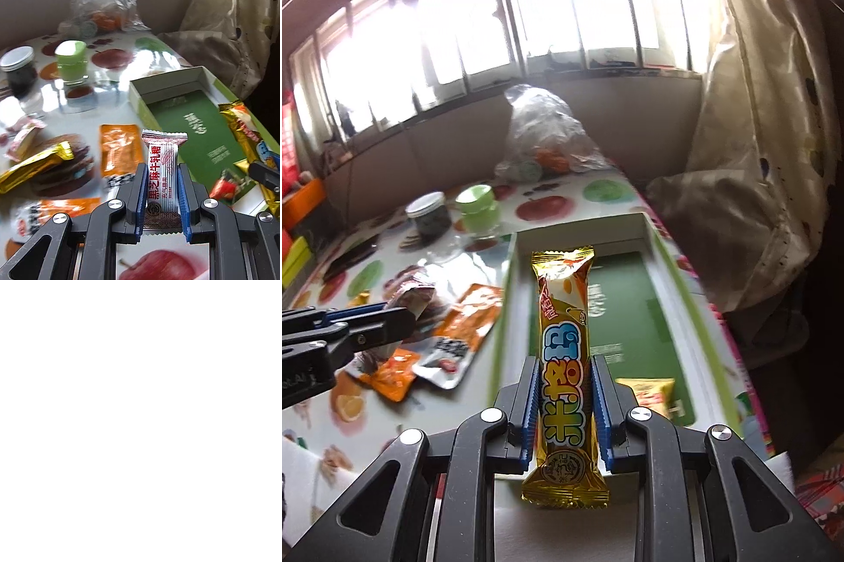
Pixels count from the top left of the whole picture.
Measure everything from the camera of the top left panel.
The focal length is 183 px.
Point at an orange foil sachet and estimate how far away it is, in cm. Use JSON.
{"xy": [119, 152], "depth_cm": 21.6}
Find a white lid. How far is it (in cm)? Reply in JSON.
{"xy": [17, 57], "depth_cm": 23.3}
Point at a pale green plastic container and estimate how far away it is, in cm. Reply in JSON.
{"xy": [71, 60], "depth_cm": 25.4}
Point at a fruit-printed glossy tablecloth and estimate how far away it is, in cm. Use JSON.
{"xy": [22, 107], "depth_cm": 23.8}
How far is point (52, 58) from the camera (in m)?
0.335
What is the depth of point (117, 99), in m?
0.282
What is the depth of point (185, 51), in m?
0.605
